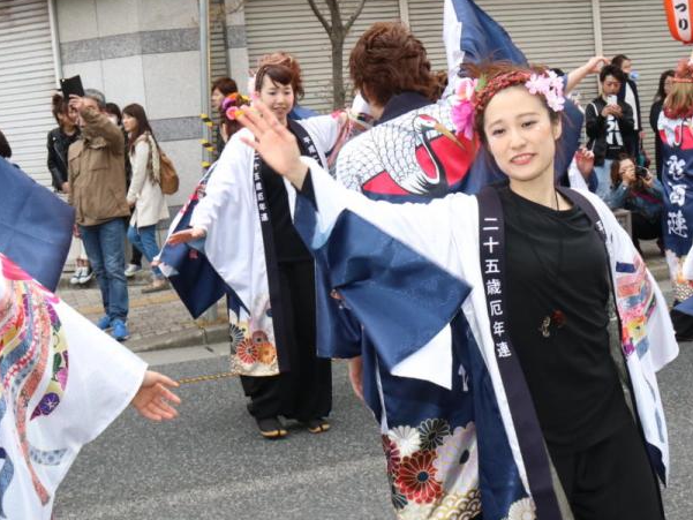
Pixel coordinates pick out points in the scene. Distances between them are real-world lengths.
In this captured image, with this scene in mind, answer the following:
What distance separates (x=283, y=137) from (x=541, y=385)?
877 mm

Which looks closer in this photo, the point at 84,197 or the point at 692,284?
the point at 692,284

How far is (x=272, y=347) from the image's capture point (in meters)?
6.27

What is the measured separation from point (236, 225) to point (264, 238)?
6.1 inches

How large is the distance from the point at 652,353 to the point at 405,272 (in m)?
0.79

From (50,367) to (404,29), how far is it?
7.65 ft

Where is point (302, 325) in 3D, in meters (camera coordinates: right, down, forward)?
(-0.22, 0.33, 6.42)

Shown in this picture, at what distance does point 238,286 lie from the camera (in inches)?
250

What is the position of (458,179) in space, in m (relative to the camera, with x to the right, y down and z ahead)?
(0.36, -0.26, 4.08)

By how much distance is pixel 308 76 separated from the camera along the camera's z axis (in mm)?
14330

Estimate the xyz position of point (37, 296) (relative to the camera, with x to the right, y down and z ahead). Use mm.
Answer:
(-726, 87, 3009)

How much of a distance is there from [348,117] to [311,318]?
3.48 feet

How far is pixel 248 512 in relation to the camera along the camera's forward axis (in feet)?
16.5

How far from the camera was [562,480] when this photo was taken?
3111 millimetres

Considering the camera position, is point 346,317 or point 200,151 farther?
point 200,151

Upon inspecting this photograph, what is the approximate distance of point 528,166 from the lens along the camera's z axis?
3.16m

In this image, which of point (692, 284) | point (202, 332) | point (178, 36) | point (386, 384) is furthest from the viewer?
point (178, 36)

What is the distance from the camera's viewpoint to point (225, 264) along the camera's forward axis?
633 centimetres

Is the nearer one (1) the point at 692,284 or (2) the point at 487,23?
(2) the point at 487,23

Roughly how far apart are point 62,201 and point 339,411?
3.30 m

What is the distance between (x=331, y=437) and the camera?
6.16 m

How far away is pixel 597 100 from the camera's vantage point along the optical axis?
1192 cm

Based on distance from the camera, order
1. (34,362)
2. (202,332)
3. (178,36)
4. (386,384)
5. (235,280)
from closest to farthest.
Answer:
1. (34,362)
2. (386,384)
3. (235,280)
4. (202,332)
5. (178,36)
